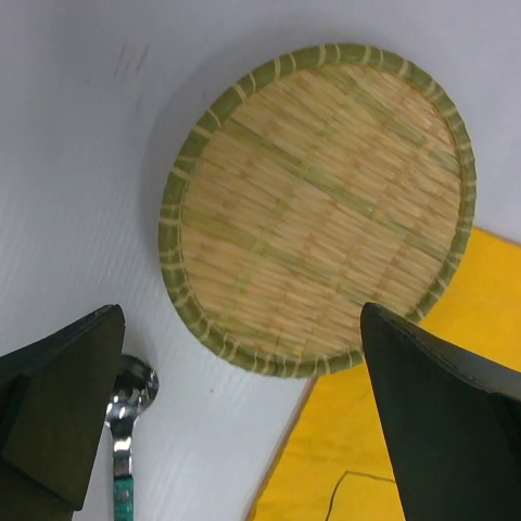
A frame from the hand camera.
(1) If this photo were flipped left-to-right, on which side would the teal-handled spoon at 135,390 appear, right or left?
Solution: right
(2) Moving the teal-handled spoon at 135,390 away from the photo's centre by pushing: which side is the pusher on, right or left?
Solution: right
(3) From the wrist camera's view, if the gripper slides right, is it moving away from or toward the green handle at 122,483?
Solution: away from
